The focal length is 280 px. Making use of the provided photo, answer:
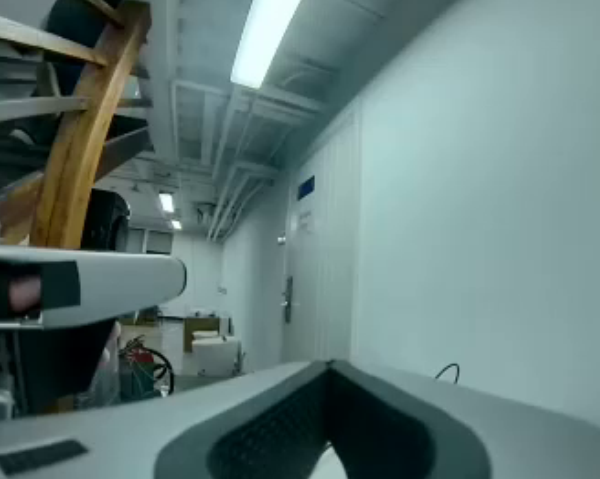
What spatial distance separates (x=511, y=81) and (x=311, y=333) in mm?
1388

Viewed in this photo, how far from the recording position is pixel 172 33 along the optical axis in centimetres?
162.0

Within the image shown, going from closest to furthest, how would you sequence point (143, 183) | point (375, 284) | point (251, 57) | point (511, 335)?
point (511, 335) → point (375, 284) → point (251, 57) → point (143, 183)

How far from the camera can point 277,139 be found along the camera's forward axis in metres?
2.580

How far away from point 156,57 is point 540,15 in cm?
233.2

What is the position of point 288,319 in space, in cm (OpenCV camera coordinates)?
(-8.2, 51.9, 178.2)

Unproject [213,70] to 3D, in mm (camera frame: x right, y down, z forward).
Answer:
(-689, -1277, 1885)

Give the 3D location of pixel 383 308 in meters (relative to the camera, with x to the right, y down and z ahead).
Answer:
(0.302, 0.255, 0.973)

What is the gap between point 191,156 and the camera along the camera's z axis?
3.077 metres

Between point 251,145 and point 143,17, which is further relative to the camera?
point 251,145

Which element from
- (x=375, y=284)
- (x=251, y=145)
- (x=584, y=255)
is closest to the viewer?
(x=584, y=255)

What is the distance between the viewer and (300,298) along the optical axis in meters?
1.665

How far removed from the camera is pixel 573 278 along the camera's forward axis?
404 millimetres

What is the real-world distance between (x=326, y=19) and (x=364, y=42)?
284 mm

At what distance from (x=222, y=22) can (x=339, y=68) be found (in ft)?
2.786

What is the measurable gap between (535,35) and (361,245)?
38.76 inches

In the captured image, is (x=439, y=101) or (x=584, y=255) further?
(x=439, y=101)

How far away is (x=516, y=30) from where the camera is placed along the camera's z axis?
0.548 meters

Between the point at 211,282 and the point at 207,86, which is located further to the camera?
the point at 211,282

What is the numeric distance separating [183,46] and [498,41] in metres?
2.014

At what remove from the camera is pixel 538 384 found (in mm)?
426

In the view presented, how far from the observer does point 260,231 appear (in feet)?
9.404

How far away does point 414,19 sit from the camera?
104.1 cm
